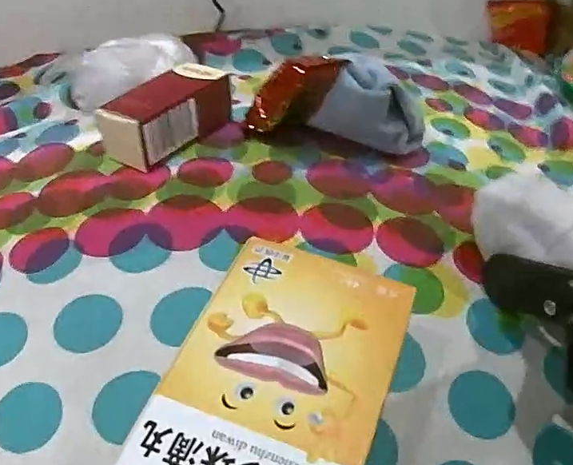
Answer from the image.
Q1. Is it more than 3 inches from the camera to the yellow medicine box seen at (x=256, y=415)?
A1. Yes

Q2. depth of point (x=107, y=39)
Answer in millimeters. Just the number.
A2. 326

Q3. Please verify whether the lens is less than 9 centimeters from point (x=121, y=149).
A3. No

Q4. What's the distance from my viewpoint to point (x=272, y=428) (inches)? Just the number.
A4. 3.9

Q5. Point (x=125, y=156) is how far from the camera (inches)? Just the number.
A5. 8.5

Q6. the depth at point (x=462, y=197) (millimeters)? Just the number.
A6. 219

